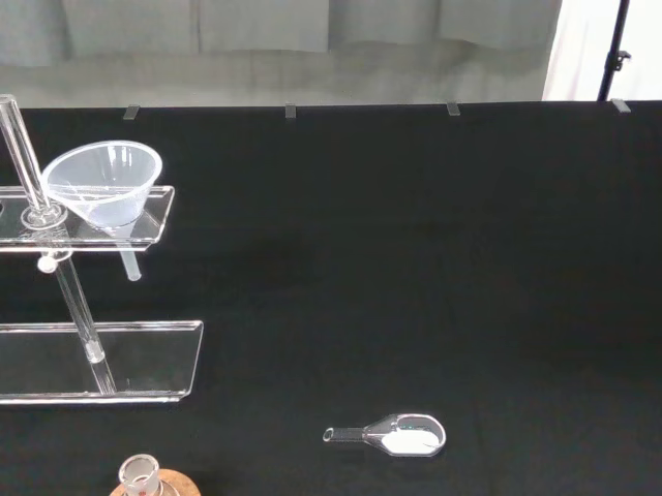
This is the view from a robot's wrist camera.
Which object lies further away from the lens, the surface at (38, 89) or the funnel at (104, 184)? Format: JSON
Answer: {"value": "surface at (38, 89)"}
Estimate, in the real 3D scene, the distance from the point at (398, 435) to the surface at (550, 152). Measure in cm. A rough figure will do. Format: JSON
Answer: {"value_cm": 55}
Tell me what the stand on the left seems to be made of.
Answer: It seems to be made of clear plastic, such as acrylic.
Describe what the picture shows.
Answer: A black-covered surface holds a clear stand with a translucent funnel in it, a small clear flask-like vessel lying on its side, and a partly visible glass item on a tan round base, with a grey curtain behind.
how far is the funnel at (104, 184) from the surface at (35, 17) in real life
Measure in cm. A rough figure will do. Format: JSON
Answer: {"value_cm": 81}
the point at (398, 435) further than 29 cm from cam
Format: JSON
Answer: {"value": true}
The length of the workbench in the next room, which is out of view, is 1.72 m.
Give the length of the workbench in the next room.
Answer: The workbench in the next room is 1.72 m long.
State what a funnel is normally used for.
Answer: Pouring liquids or powders into narrow openings.
